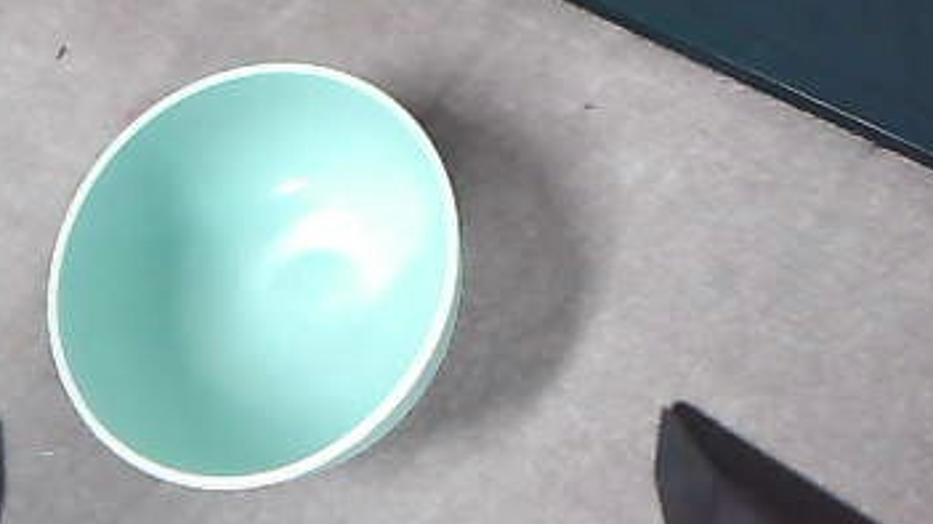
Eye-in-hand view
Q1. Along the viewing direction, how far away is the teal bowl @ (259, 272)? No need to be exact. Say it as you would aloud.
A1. three hundred eighty millimetres

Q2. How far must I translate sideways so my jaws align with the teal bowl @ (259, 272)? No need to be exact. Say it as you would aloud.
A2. left twenty-three millimetres

